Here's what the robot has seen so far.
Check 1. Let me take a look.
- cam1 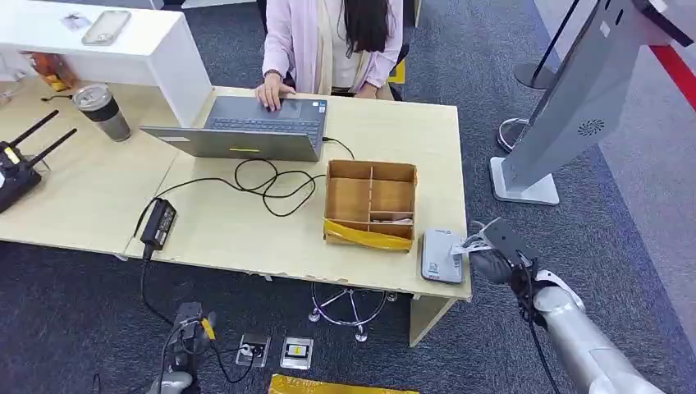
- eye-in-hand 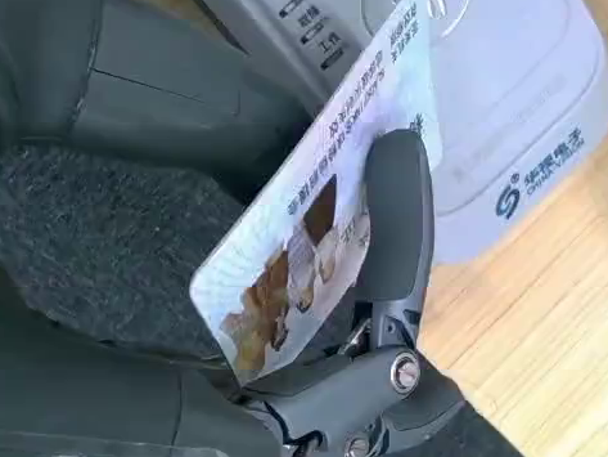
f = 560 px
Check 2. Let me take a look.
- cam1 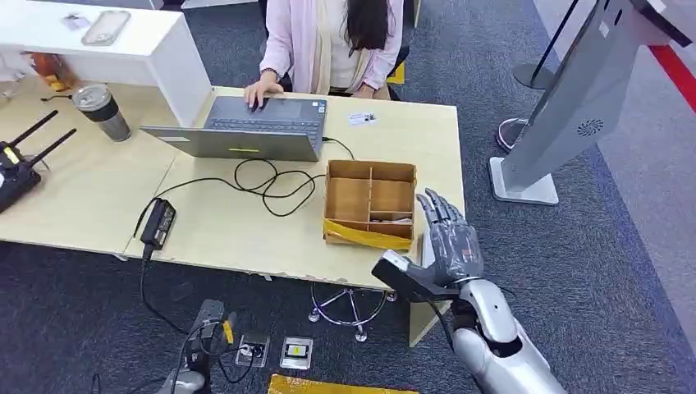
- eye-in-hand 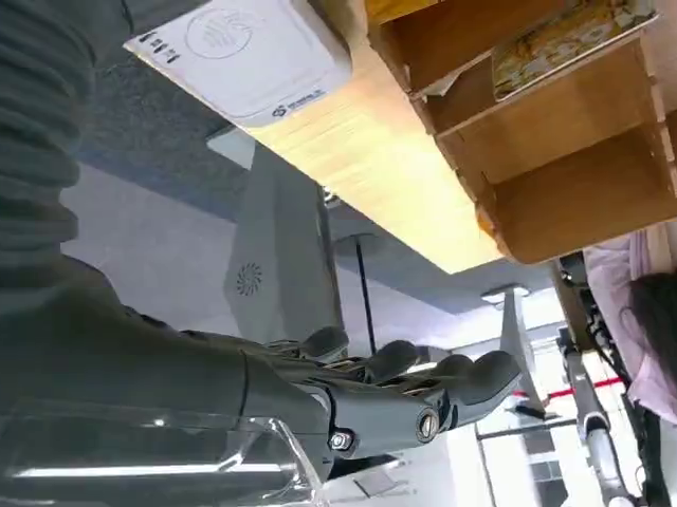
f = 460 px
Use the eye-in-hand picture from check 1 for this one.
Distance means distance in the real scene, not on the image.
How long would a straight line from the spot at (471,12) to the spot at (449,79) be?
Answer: 1.8 centimetres.
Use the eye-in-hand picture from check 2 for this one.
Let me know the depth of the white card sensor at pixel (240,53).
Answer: 23.5 centimetres.
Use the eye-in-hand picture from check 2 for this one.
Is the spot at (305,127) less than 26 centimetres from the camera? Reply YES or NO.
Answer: NO.
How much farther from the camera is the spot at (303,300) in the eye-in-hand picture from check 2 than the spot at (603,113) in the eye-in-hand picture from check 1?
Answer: 103.0 centimetres.
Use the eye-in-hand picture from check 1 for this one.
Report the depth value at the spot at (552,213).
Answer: 20.2 centimetres.
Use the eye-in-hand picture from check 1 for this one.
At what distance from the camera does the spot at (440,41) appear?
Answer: 14.4 centimetres.
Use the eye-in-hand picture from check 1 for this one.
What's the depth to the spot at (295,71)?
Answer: 13.9 centimetres.
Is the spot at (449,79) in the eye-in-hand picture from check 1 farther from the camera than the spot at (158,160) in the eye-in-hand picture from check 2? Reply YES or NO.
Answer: NO.
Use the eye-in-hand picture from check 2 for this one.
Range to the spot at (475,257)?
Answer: 65.2 centimetres.
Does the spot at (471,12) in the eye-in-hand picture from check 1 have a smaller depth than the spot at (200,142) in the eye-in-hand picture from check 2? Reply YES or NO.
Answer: YES.
